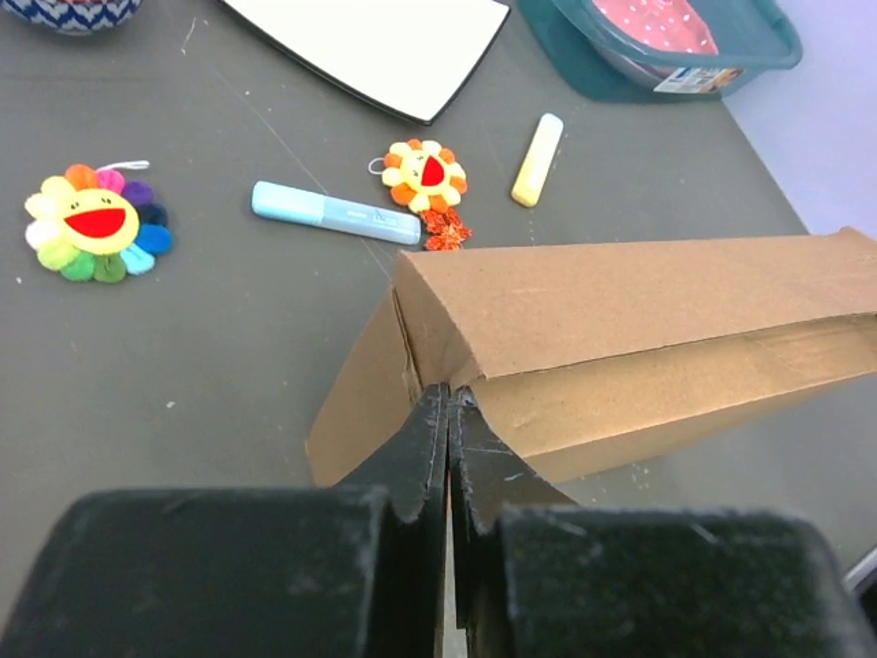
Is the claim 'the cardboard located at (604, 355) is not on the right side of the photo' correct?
no

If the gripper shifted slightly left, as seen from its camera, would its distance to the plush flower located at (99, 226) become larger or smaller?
smaller

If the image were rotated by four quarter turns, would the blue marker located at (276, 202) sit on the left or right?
left

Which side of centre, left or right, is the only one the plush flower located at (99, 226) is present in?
left

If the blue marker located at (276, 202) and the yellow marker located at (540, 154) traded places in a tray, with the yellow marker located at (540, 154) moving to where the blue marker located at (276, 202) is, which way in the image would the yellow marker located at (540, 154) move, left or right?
left

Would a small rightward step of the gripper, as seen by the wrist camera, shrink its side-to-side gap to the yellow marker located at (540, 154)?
yes

